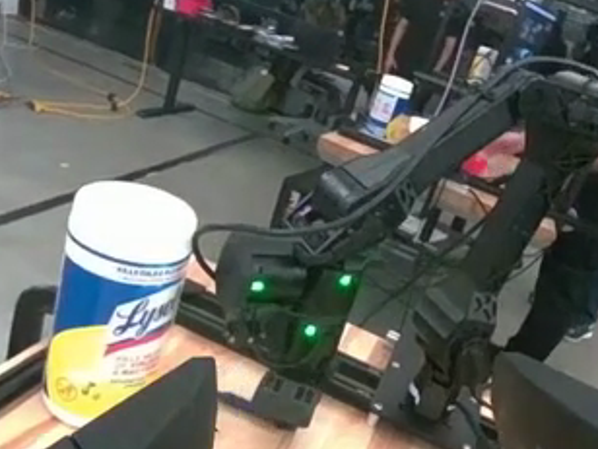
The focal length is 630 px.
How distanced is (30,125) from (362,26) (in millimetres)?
2247

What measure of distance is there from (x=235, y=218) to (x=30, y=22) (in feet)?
11.07

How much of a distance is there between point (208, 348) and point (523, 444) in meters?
0.69

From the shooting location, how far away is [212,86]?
5617 millimetres

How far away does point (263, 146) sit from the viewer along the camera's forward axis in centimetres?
508.4

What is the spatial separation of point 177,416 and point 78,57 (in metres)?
5.99

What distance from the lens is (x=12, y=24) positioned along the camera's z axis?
5485 mm

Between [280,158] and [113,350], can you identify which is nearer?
[113,350]

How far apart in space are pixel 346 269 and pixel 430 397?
0.783 ft

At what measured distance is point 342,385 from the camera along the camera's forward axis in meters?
0.74

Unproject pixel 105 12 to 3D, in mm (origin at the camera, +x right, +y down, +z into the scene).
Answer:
(-1657, -1808, 5501)

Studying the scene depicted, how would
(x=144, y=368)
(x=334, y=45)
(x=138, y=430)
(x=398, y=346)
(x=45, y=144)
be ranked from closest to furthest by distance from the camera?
(x=138, y=430) → (x=144, y=368) → (x=398, y=346) → (x=45, y=144) → (x=334, y=45)

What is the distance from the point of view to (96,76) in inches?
210.26

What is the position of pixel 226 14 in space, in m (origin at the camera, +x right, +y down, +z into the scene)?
(-0.535, -1.535, 4.714)

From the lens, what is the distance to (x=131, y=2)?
5398mm

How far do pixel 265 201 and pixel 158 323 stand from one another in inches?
135.06

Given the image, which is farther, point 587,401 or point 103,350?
point 103,350

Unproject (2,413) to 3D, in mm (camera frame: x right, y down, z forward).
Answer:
(-270, 172, 565)

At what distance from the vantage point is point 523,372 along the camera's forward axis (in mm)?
95

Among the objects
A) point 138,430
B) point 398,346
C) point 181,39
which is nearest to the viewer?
point 138,430

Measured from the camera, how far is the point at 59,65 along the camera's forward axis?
530.7 cm

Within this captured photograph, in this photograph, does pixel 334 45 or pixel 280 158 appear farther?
pixel 280 158

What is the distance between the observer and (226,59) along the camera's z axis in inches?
215.33
